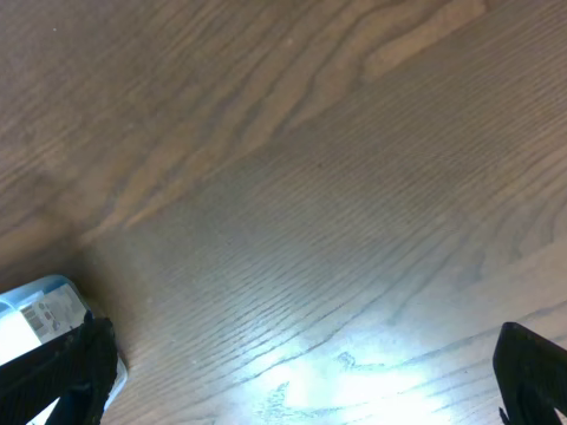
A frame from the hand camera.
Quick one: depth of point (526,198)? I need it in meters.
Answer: 0.285 m
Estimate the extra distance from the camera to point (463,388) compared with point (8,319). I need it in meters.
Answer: 0.052 m
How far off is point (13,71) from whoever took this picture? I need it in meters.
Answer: 0.308 m
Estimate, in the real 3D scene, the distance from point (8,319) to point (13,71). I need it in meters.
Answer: 0.189 m
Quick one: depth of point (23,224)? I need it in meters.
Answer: 0.327 m
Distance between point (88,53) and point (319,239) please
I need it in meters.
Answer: 0.229 m
